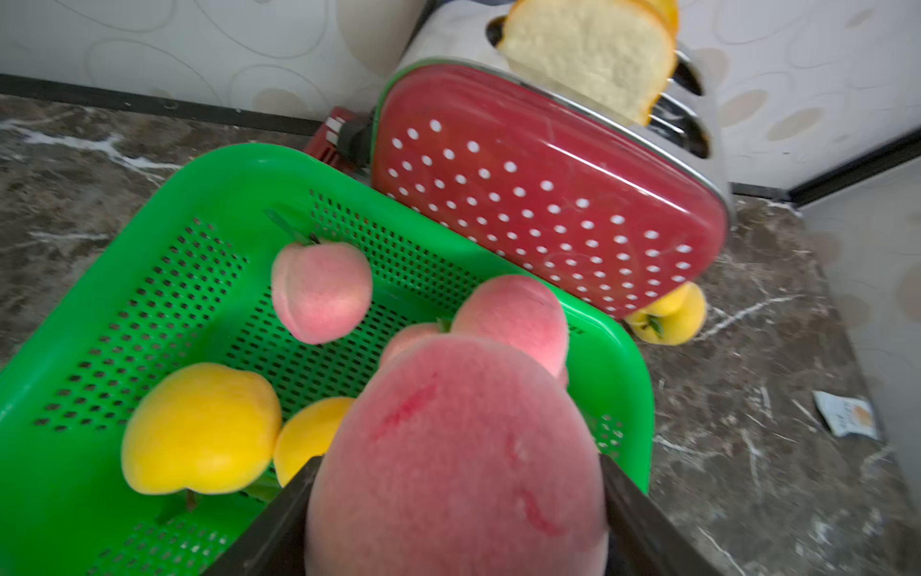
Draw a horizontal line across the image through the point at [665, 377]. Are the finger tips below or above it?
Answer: Below
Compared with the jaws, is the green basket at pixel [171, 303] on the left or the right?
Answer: Left
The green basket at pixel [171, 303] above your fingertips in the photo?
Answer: Yes
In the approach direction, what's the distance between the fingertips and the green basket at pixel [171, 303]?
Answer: Approximately 12.8 centimetres
